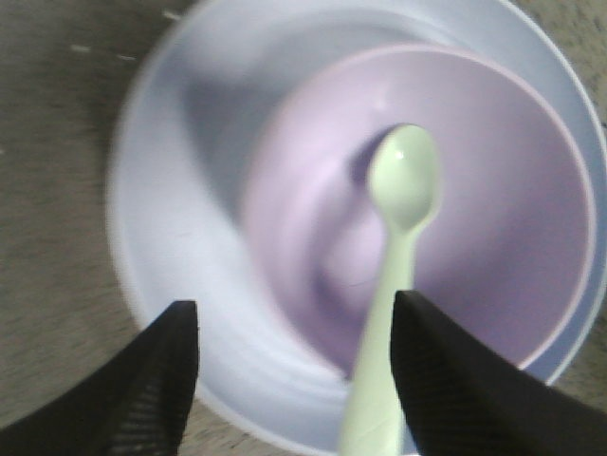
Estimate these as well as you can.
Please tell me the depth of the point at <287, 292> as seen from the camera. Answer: 19.6 centimeters.
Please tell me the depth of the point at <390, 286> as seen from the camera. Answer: 18.5 centimeters.
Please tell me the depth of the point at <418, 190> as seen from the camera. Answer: 21.4 centimeters.
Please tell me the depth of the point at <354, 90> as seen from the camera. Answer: 18.6 centimeters.
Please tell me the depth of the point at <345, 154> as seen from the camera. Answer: 21.8 centimeters.
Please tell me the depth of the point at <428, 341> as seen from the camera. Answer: 9.5 centimeters.
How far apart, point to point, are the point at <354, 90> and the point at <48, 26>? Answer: 14.9 centimeters.
